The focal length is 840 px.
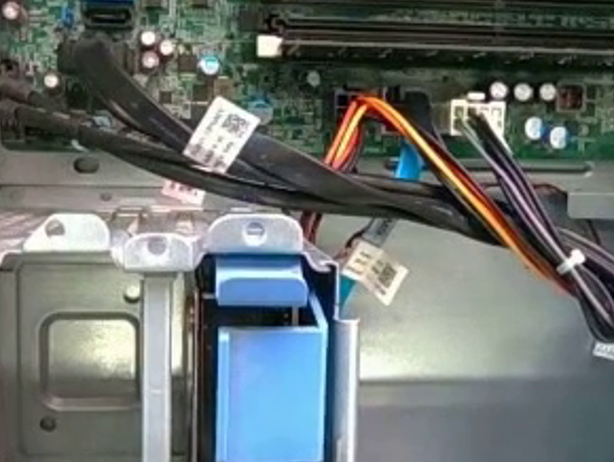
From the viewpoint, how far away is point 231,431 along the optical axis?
0.157 metres

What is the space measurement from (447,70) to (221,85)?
0.259 ft

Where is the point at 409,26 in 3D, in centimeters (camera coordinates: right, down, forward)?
(3.4, -6.9, 28.6)

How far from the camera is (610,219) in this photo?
1.068 ft

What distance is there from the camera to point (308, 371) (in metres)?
0.159

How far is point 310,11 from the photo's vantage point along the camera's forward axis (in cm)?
28.2

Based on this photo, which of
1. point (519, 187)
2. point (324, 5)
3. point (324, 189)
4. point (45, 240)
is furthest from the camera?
point (324, 5)

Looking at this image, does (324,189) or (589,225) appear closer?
(324,189)

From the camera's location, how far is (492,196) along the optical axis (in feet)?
0.857

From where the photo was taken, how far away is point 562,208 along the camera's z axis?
0.320m

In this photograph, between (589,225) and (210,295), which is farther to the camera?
(589,225)

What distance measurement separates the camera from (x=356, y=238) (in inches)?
10.34

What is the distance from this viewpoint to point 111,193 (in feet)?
0.971

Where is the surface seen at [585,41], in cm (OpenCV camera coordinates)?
(9.7, -6.6, 29.8)

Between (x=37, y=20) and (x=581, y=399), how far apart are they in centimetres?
25.1

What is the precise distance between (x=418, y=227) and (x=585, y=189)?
0.064 metres

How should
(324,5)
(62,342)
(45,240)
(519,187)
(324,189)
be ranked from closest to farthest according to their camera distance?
(45,240) < (324,189) < (519,187) < (324,5) < (62,342)

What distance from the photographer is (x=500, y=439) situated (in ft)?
1.101

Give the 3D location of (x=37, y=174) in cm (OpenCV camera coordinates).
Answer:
(-9.5, -2.0, 29.0)

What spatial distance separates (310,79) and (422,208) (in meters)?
0.067

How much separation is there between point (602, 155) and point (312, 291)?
0.599 ft

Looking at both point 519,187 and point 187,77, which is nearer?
point 519,187

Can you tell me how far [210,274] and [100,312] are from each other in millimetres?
161
